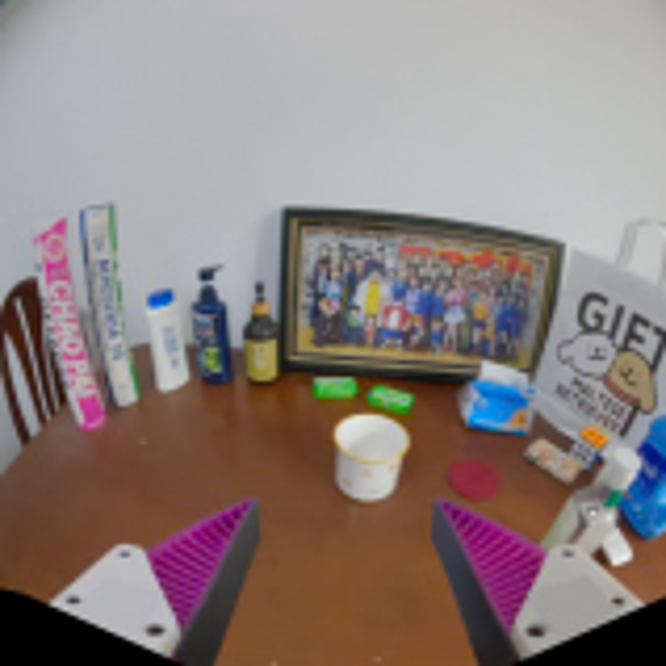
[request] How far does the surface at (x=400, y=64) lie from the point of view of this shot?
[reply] 611 mm.
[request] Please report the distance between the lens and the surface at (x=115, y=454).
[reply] 508 mm.
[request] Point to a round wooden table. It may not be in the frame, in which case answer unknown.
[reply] (x=131, y=487)
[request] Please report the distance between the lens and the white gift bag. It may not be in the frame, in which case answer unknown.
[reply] 481 mm.
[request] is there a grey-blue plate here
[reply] No.
